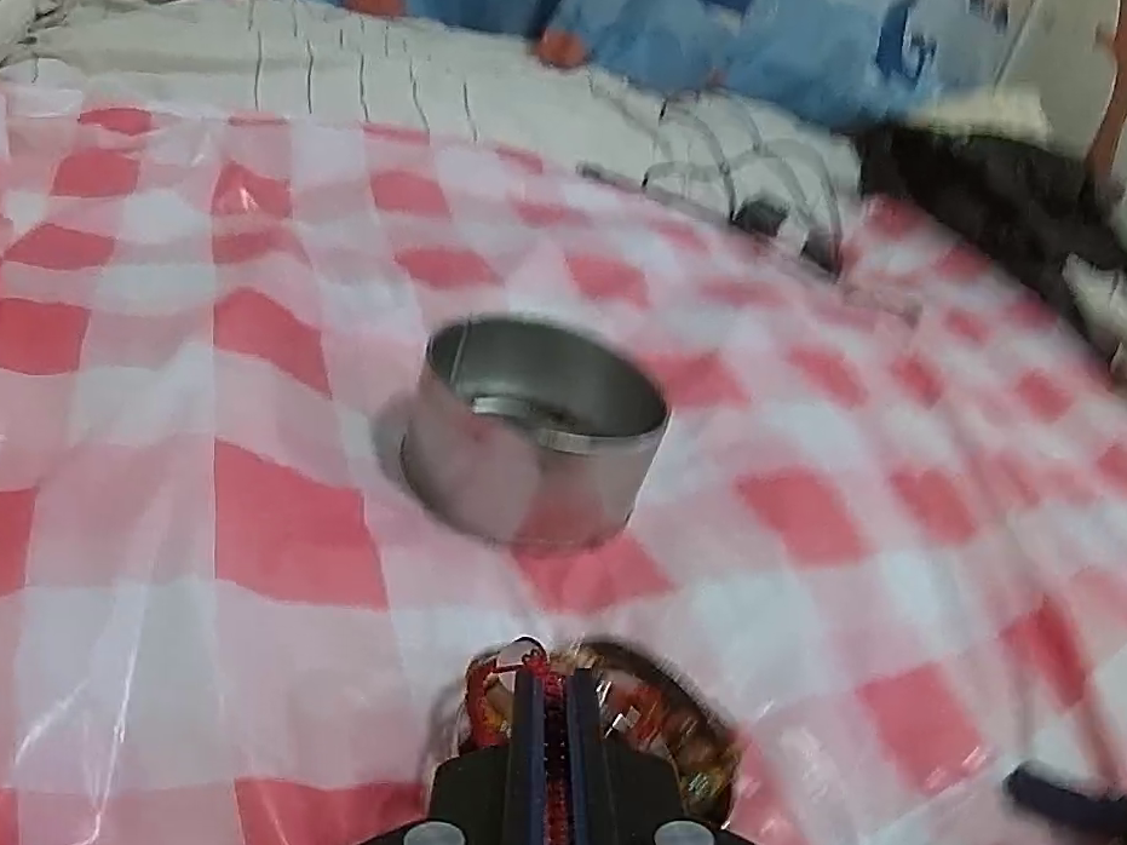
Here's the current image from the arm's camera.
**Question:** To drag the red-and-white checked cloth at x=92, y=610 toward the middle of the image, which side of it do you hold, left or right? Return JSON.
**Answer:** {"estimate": "right"}

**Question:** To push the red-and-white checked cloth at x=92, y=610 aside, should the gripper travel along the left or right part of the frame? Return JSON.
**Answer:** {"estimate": "left"}

